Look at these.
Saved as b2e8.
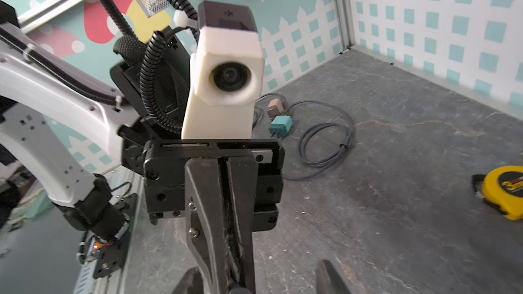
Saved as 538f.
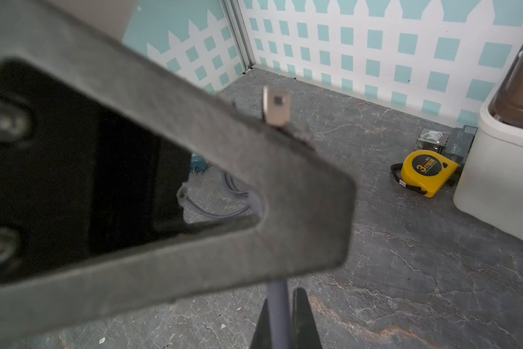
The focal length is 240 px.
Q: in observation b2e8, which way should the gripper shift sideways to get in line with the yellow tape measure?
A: right
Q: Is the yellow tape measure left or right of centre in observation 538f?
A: right
